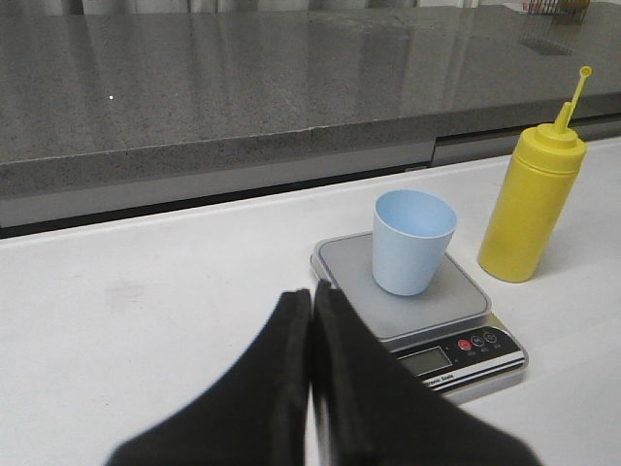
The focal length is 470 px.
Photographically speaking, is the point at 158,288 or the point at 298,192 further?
the point at 298,192

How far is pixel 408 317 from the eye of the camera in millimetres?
439

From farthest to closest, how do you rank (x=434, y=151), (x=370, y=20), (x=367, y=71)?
(x=370, y=20) → (x=367, y=71) → (x=434, y=151)

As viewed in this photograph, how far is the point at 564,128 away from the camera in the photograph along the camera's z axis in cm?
45.8

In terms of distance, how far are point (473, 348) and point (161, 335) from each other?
28.8 cm

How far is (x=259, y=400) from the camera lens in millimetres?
71

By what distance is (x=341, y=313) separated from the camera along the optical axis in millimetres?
106

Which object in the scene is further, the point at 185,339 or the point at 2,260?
the point at 2,260

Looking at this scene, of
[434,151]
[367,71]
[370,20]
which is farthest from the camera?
[370,20]

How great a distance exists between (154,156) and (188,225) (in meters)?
0.093

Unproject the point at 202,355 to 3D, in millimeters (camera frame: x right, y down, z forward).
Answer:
(-99, 131, 433)

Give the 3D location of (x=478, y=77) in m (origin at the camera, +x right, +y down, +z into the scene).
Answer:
(0.286, -0.229, 0.818)

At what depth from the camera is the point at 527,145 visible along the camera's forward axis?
463 millimetres

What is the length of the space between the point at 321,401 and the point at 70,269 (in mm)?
493

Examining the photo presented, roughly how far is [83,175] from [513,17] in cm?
112.2

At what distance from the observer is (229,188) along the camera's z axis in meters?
0.633

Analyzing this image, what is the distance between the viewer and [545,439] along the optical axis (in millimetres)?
385

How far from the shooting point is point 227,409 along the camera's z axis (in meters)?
0.068

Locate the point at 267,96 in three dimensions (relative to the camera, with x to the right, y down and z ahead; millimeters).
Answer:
(-63, -166, 687)

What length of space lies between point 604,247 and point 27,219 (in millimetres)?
699

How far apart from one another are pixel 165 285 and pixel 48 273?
0.125m

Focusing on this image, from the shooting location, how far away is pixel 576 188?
0.718m
